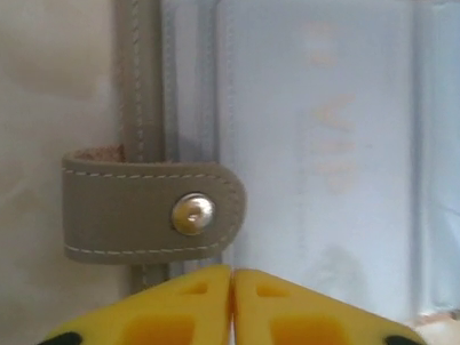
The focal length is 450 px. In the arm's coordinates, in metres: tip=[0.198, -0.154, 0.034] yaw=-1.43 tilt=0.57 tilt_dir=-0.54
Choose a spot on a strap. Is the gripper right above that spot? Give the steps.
Strap: at (118, 201)
Spot straight below the gripper: (196, 254)
Gap right in the image ≈ -0.023 m
Gap up in the image ≈ 0.018 m
Image right, in the arm's axes = (cos(yaw), sin(yaw)) = (cos(-1.43), sin(-1.43)) = (0.140, -0.990)
Image up, in the arm's axes = (-sin(yaw), cos(yaw)) = (0.990, 0.140)
Move = gap right × image right + gap up × image up = -0.023 × (0.140, -0.990) + 0.018 × (0.990, 0.140) = (0.015, 0.025) m
New position = tip + move = (0.198, -0.154) + (0.015, 0.025) = (0.213, -0.129) m
Distance to move = √(0.015² + 0.025²) = 0.029 m
Lined up (within 0.02 m)? 0.029 ≥ 0.02, so no
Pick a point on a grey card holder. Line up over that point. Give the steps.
Grey card holder: at (382, 143)
Spot straight below the gripper: (196, 254)
Gap right in the image ≈ 0.050 m
Gap up in the image ≈ 0.029 m
Image right, in the arm's axes = (cos(yaw), sin(yaw)) = (cos(-1.43), sin(-1.43)) = (0.140, -0.990)
Image up, in the arm's axes = (-sin(yaw), cos(yaw)) = (0.990, 0.140)
Move = gap right × image right + gap up × image up = 0.050 × (0.140, -0.990) + 0.029 × (0.990, 0.140) = (0.036, -0.045) m
New position = tip + move = (0.198, -0.154) + (0.036, -0.045) = (0.234, -0.199) m
Distance to move = √(0.036² + (-0.045)²) = 0.058 m
Lined up already (within 0.02 m)? 0.058 ≥ 0.02, so no
